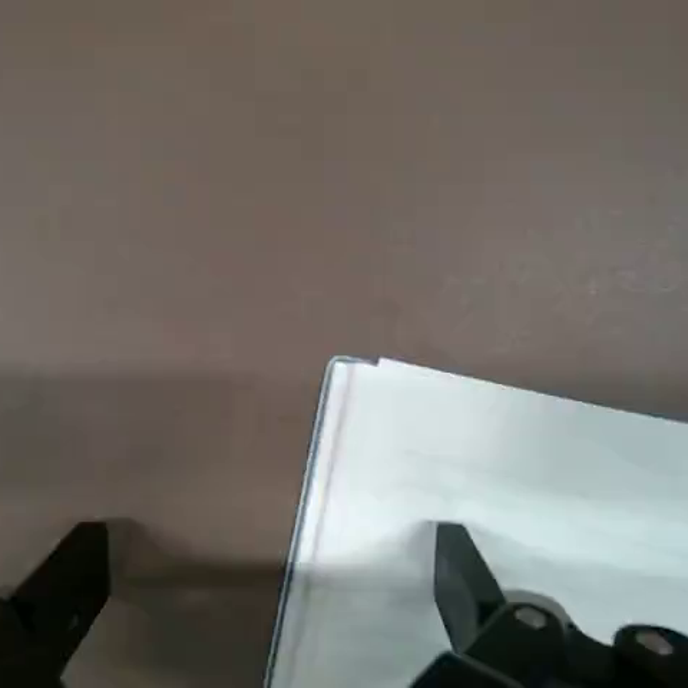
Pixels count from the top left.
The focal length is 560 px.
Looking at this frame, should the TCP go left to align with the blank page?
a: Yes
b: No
b: No

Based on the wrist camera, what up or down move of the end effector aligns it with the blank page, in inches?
0.5 inches up

